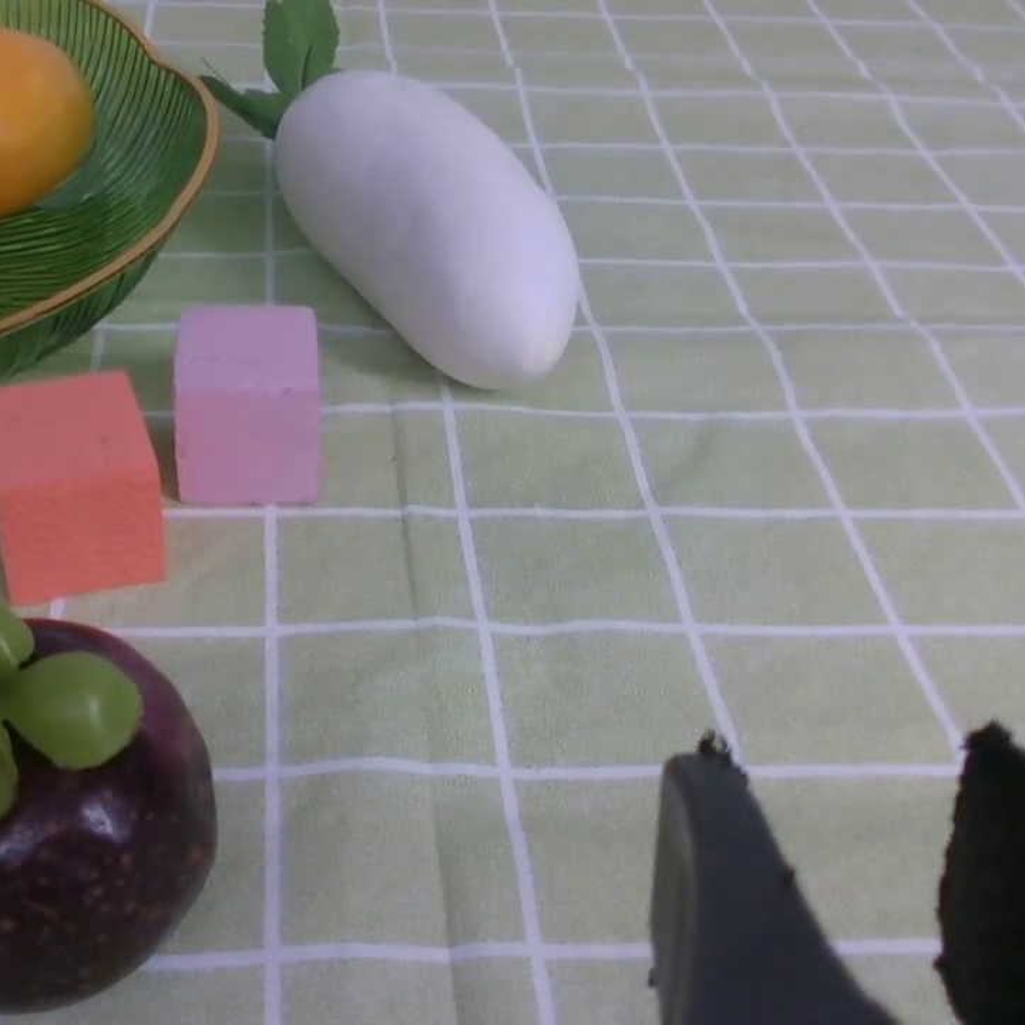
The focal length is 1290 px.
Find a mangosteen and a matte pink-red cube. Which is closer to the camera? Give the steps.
Mangosteen: pixel (10, 759), depth ≈ 19.1 cm
Matte pink-red cube: pixel (244, 360), depth ≈ 29.8 cm
Depths: 19.1 < 29.8
Closer: mangosteen
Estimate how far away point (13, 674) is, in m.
0.200
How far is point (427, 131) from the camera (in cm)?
34.4
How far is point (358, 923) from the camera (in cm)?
23.6
